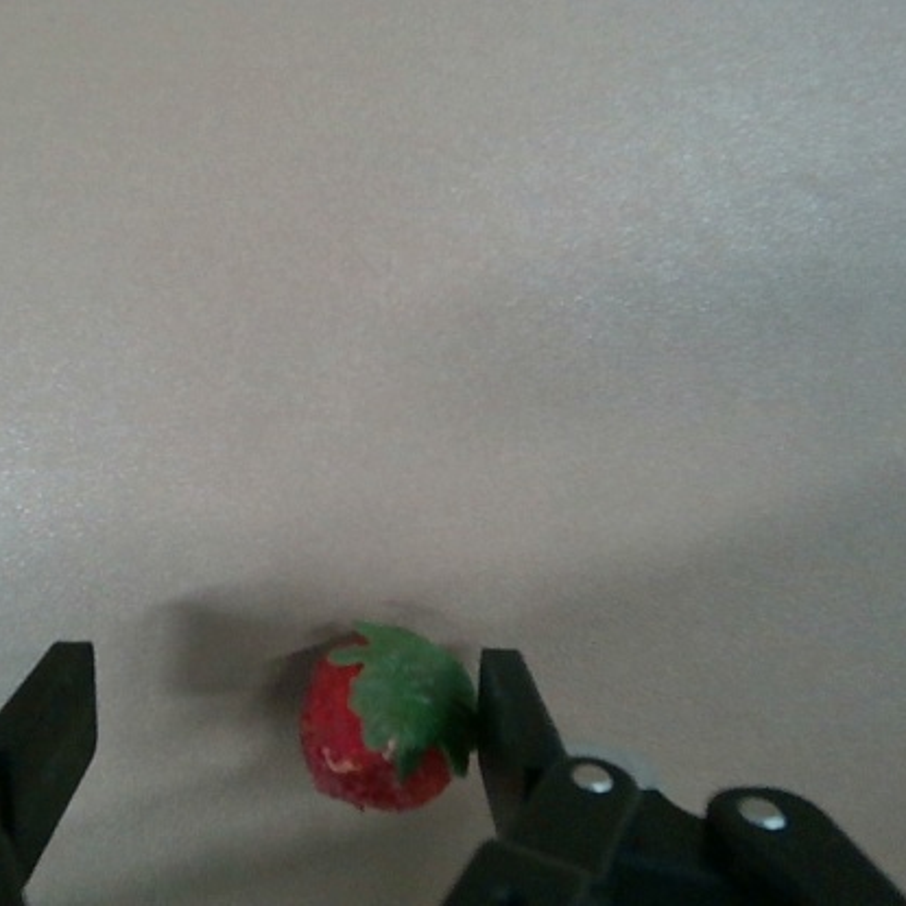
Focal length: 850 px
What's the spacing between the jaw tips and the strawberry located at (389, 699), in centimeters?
Roughly 3.1 centimeters

